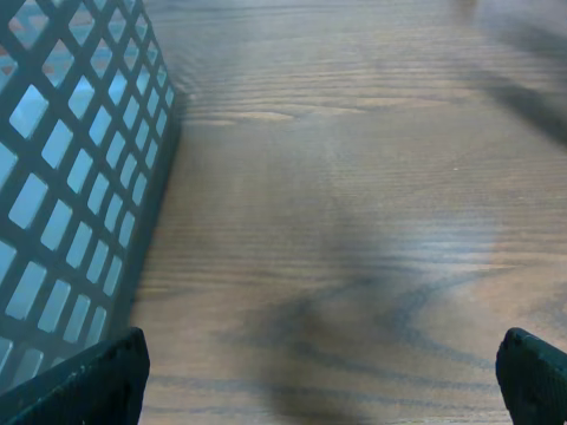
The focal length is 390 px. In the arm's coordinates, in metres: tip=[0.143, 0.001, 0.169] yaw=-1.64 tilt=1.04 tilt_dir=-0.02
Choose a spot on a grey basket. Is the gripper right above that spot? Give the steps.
Grey basket: at (13, 279)
Going straight down, the gripper lands at: (344, 420)
Gap right in the picture ≈ -0.146 m
Gap up in the picture ≈ 0.046 m
Picture right, in the arm's axes = (cos(yaw), sin(yaw)) = (cos(-1.64), sin(-1.64)) = (-0.069, -0.998)
Picture up, in the arm's axes = (-sin(yaw), cos(yaw)) = (0.998, -0.069)
Move = gap right × picture right + gap up × picture up = -0.146 × (-0.069, -0.998) + 0.046 × (0.998, -0.069) = (0.056, 0.143) m
Target = tip + move = (0.143, 0.001) + (0.056, 0.143) = (0.199, 0.144) m
Distance to move = √(0.056² + 0.143²) = 0.154 m
Lined up (within 0.02 m)? 0.154 ≥ 0.02, so no
